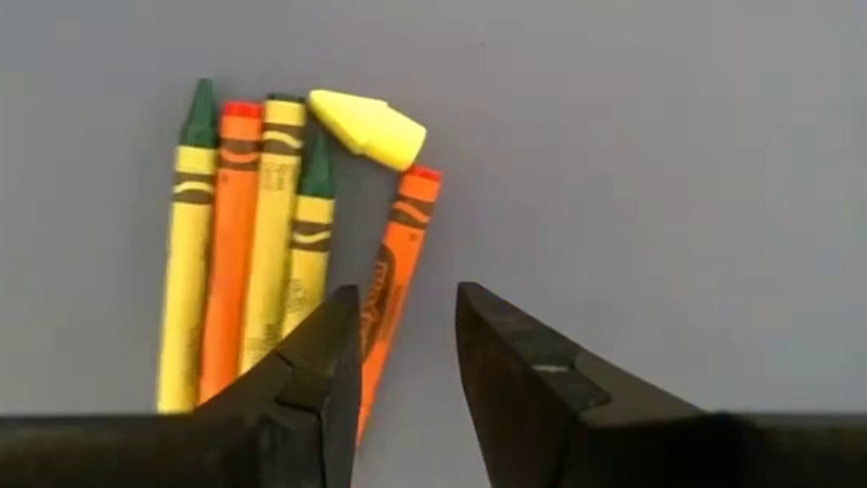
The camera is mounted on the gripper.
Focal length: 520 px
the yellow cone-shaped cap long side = 2.5 centimeters
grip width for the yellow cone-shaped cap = 1.2 centimeters
